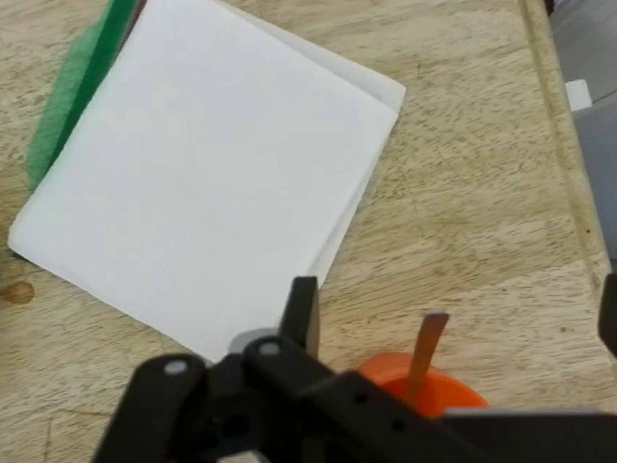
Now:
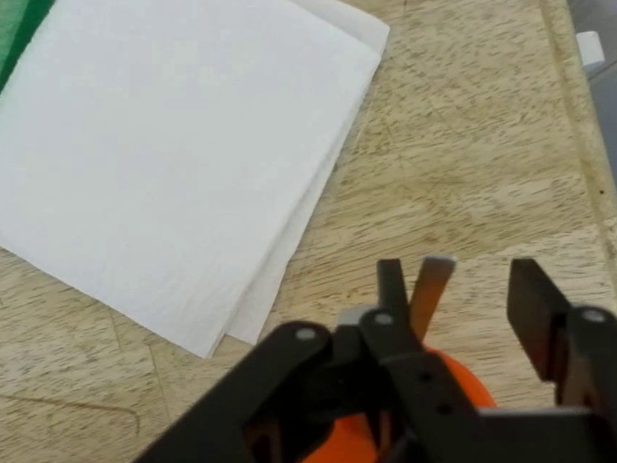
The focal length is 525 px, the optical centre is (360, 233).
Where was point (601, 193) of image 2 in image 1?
[588, 232]
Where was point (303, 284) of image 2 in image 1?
[330, 311]
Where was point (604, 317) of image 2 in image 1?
on the gripper
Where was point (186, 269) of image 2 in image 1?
[228, 299]
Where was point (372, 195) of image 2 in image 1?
[389, 234]
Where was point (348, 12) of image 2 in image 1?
[369, 74]
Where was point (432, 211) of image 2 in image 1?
[441, 248]
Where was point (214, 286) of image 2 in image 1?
[252, 314]
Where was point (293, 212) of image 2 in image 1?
[321, 249]
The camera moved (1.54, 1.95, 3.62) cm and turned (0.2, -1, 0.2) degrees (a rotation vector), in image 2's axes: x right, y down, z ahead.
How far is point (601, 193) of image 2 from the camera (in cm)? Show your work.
In image 1: (588, 232)
Lens distortion: small
Without the rotation = (588, 232) rotated by (-0.2, 1, -0.2) degrees = (599, 233)
Disparity in y = 233 - 193 = 40 px
Pixels from centre = 233 - 233 = 0 px
Depth = (focal length * move down - pixels from centre * move ahead) / disparity = (525 * 1.95 - 0 * 3.62) / 40 = (1023.75 - 0) / 40 = 1023.75 / 40 = 25.6 cm
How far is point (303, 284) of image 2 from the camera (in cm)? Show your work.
In image 1: (330, 311)
Lens distortion: small
Without the rotation = (330, 311) rotated by (-0.2, 1, -0.2) degrees = (339, 313)
Disparity in x = 339 - 303 = 36 px
Pixels from centre = 339 - 360 = -21 px
Depth = (focal length * move right - pixels from centre * move ahead) / disparity = (525 * 1.54 - (-21) * 3.62) / 36 = (808.5 - (-76.02)) / 36 = 884.52 / 36 = 24.6 cm
